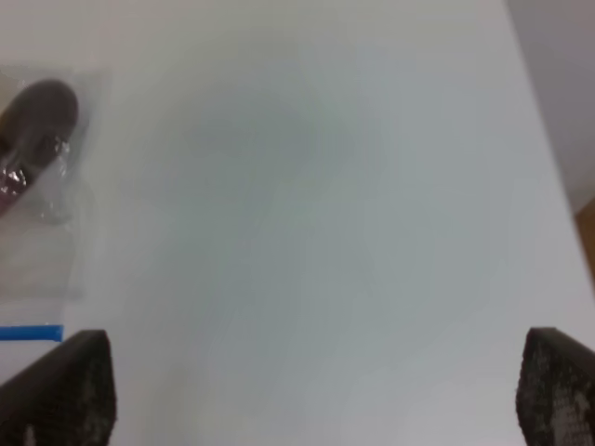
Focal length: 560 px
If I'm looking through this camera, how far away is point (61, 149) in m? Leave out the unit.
0.391
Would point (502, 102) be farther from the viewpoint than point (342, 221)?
Yes.
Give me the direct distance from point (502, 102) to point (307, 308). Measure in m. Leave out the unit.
0.234
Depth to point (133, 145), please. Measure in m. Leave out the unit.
0.409
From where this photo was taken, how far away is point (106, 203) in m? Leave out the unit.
0.386
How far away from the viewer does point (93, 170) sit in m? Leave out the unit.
0.396
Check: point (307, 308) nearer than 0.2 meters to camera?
No.
